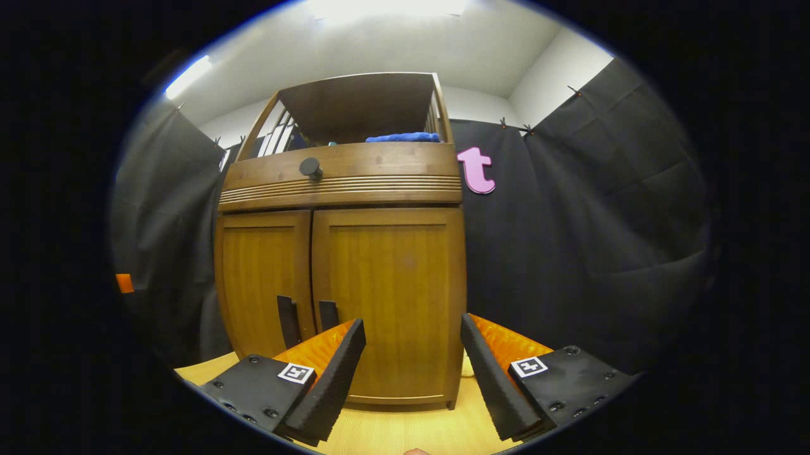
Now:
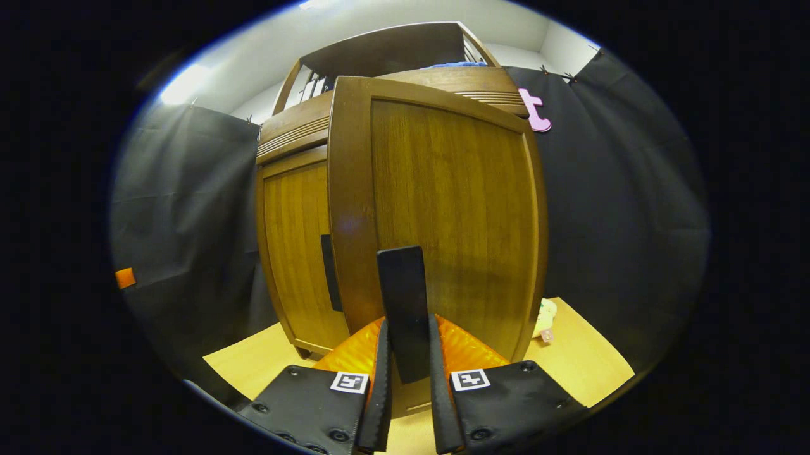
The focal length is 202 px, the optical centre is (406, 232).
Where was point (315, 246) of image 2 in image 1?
[271, 302]
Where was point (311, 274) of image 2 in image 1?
[265, 323]
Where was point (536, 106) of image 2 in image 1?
[485, 166]
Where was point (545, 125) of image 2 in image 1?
[489, 186]
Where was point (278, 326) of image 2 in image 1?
[233, 356]
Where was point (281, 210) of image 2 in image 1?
[239, 263]
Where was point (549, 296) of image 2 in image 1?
hidden
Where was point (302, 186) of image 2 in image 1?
[259, 246]
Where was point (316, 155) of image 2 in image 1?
[274, 220]
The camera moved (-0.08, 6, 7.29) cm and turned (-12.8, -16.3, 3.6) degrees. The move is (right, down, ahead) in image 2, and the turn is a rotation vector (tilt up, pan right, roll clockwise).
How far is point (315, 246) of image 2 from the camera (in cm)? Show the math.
Same point in image 1: (271, 302)
Lens distortion: too large to triangulate
Estimated depth ≈ 33.1 cm
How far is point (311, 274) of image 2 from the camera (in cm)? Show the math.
Same point in image 1: (265, 323)
Lens distortion: too large to triangulate
Estimated depth ≈ 34.2 cm
